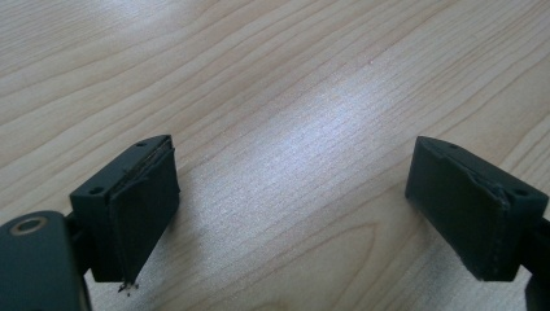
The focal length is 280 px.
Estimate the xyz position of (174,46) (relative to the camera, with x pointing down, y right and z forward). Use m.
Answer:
(-0.052, -0.047, 0.132)

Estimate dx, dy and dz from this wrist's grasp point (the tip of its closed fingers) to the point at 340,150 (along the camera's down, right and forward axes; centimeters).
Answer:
(-0.4, 1.6, 0.1)

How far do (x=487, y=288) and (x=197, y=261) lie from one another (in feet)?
0.318

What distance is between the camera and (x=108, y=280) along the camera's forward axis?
0.063 meters

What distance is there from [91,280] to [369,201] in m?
0.096

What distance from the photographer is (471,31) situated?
14.0cm

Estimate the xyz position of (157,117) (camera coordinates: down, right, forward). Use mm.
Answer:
(-16, -49, 117)

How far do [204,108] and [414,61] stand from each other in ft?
0.325

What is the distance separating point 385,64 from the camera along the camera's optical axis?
0.428ft

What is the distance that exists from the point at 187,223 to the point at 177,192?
1.2cm

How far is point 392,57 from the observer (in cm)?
13.2

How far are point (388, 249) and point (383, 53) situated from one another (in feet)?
0.292

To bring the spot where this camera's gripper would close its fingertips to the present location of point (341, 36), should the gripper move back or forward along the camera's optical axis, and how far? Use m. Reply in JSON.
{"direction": "forward", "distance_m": 0.025}

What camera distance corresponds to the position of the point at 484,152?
0.114 meters

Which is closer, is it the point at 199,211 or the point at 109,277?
the point at 109,277

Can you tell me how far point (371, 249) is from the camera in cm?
9.8

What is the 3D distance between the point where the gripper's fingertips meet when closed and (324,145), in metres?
0.012

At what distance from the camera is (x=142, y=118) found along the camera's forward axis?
0.116 m

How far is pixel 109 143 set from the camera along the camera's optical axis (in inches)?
4.39

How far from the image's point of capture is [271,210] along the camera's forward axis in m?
0.103

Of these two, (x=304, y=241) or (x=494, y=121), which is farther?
(x=494, y=121)

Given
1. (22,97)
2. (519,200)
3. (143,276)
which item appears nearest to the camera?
(519,200)

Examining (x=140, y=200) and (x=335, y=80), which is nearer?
(x=140, y=200)

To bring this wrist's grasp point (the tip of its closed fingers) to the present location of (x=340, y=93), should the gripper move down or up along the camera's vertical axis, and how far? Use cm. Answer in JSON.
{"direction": "up", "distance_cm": 2.9}

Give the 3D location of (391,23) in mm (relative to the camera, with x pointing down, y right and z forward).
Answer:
(-66, 58, 141)

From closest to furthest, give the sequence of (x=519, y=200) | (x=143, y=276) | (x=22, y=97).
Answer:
1. (x=519, y=200)
2. (x=143, y=276)
3. (x=22, y=97)
